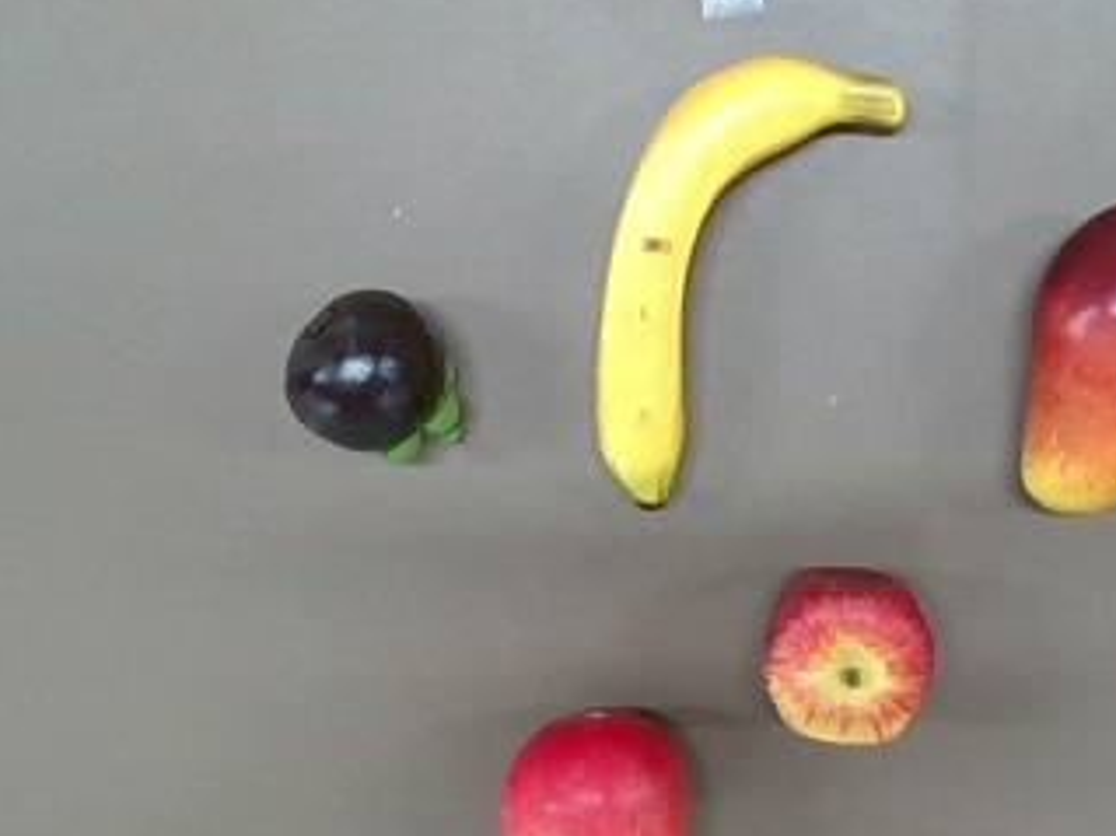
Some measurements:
(1) The apple is where the banana has to end up. Which way does it move, left or right?
Solution: right
(2) To get the red-yellow mango over to the banana, would it have to go right or left in the image?
Solution: left
(3) In this photo, which way must the apple travel vertically to reach the round red fruit at column 592, row 809: up or down?
Solution: down
(4) Relative to the round red fruit at column 592, row 809, is the red-yellow mango on the left or the right in the image?
Solution: right
